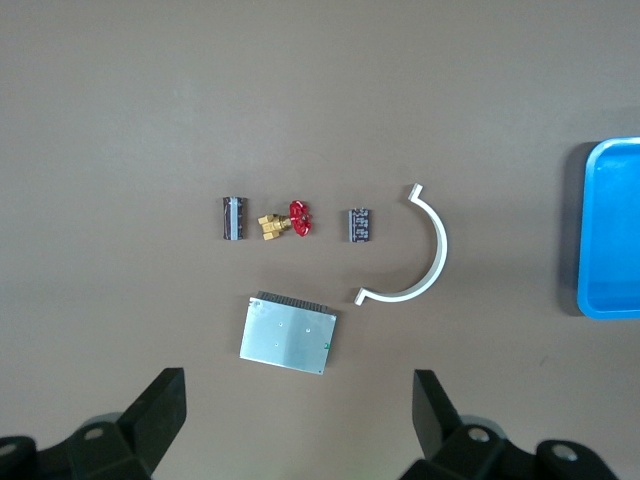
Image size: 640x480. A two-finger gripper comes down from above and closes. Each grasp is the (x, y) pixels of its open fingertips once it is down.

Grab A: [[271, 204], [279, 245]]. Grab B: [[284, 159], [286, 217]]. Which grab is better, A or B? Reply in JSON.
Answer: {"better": "A", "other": "finger_hits_object"}

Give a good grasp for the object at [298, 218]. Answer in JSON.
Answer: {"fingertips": [[275, 201], [285, 245]]}

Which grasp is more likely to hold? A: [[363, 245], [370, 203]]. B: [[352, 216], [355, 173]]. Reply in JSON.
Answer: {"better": "A", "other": "finger_hits_object"}

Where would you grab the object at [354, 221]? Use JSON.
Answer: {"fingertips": [[342, 223], [373, 223]]}

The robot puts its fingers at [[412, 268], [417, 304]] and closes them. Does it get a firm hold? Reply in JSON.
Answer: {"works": true}

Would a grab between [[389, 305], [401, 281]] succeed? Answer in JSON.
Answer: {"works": true}

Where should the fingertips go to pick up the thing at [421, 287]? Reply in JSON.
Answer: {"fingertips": [[409, 269], [446, 281]]}

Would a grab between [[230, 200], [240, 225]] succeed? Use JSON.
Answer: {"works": false, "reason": "too_narrow"}

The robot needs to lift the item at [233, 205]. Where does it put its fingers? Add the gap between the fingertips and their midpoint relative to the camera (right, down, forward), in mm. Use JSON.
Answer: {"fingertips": [[221, 217], [250, 217]], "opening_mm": 44, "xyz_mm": [-130, -40, 578]}

